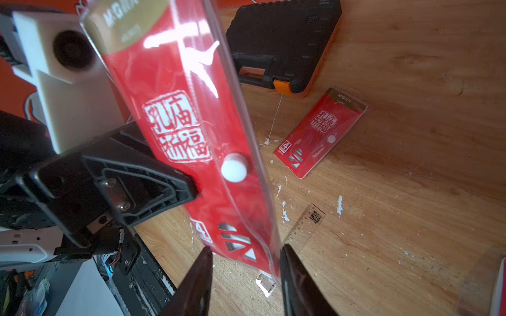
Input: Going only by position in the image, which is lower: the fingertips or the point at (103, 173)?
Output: the fingertips
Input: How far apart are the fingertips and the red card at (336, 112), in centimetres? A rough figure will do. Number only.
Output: 30
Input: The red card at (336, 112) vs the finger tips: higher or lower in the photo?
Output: higher
